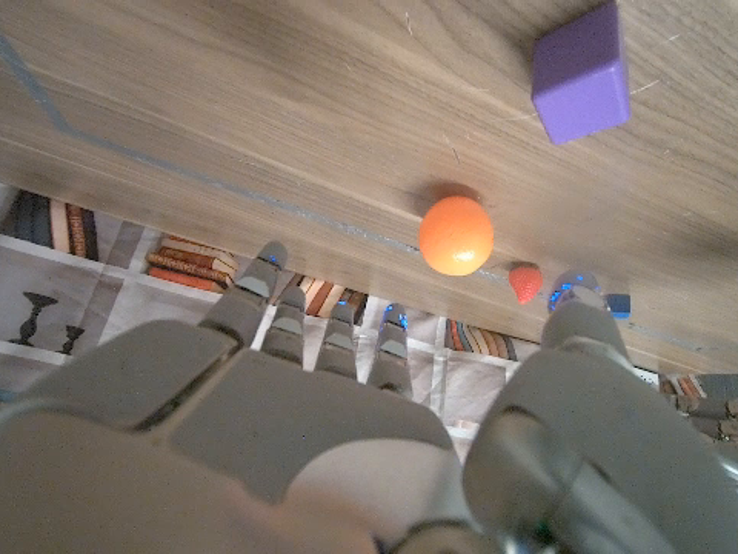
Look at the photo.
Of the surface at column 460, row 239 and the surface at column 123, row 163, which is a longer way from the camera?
the surface at column 123, row 163
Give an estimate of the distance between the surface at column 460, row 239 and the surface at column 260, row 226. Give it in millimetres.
~319 millimeters
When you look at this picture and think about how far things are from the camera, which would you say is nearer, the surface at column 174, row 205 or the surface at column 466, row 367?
the surface at column 174, row 205
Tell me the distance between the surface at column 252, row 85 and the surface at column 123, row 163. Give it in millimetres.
~260 millimeters
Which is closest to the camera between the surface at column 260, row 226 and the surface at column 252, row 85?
the surface at column 252, row 85
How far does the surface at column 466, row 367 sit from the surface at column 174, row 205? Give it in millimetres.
~608 millimeters
